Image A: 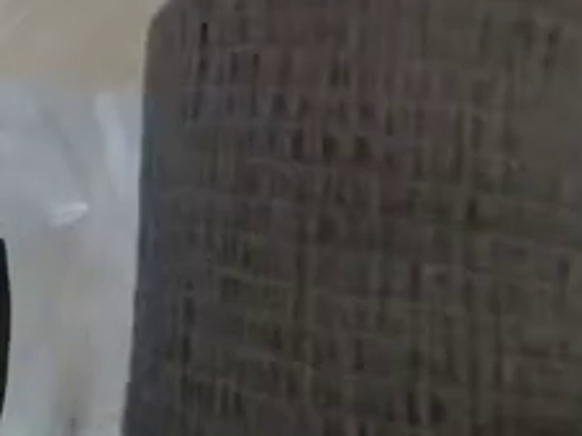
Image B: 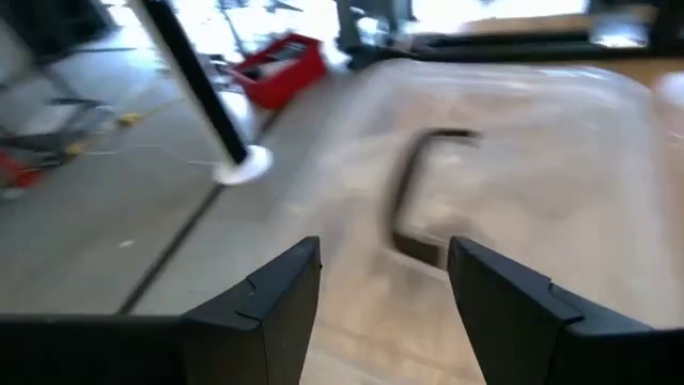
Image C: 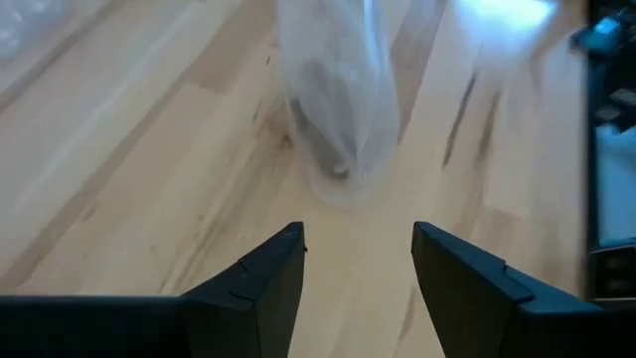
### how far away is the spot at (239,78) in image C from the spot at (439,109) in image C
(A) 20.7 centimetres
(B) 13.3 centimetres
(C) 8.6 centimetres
(A) 20.7 centimetres

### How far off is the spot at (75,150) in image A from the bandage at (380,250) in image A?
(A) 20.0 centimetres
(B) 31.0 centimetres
(A) 20.0 centimetres

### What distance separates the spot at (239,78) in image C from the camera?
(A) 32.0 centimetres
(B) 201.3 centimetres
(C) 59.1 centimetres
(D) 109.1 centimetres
(A) 32.0 centimetres

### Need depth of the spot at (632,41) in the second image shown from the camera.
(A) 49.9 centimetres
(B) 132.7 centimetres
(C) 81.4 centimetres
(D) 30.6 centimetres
(A) 49.9 centimetres

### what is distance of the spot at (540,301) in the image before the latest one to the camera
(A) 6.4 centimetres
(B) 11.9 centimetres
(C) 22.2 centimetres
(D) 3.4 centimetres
(A) 6.4 centimetres

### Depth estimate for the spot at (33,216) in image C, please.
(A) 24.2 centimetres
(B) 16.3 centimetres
(A) 24.2 centimetres

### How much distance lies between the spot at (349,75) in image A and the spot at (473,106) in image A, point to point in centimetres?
0.9 centimetres

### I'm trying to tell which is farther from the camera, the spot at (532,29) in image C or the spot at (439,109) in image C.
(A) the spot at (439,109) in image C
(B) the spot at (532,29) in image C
(B) the spot at (532,29) in image C

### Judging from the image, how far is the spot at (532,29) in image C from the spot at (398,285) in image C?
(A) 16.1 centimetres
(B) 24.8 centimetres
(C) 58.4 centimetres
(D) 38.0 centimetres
(D) 38.0 centimetres

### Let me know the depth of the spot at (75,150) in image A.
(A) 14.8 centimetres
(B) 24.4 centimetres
(B) 24.4 centimetres

